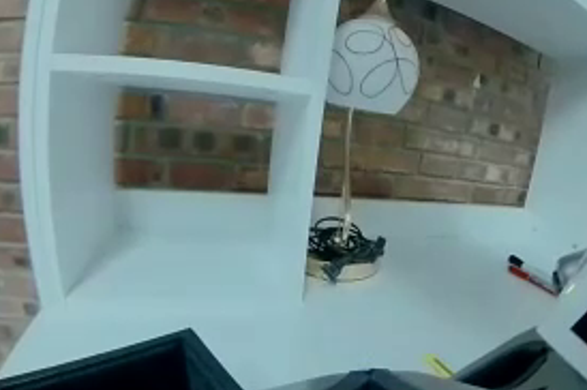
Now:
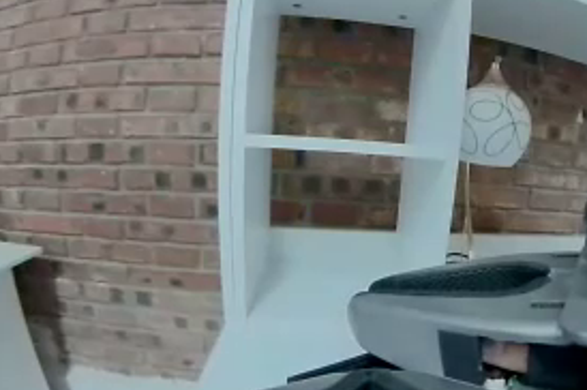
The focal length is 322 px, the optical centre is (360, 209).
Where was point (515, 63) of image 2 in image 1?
[411, 15]
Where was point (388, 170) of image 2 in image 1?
[262, 124]
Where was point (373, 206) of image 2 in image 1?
[244, 166]
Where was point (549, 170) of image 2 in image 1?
[442, 134]
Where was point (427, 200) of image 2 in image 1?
[293, 151]
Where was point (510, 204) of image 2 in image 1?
[400, 168]
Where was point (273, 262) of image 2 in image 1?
[117, 230]
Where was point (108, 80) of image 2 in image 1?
out of view
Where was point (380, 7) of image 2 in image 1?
out of view
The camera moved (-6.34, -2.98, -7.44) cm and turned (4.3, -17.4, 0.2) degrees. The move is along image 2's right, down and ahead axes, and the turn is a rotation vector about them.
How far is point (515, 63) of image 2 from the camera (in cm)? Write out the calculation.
Same point in image 1: (411, 15)
Lens distortion: too large to triangulate
Depth by eye ≈ 68.0 cm
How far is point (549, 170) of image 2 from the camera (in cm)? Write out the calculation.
Same point in image 1: (442, 134)
Lens distortion: too large to triangulate
Depth by eye ≈ 75.1 cm
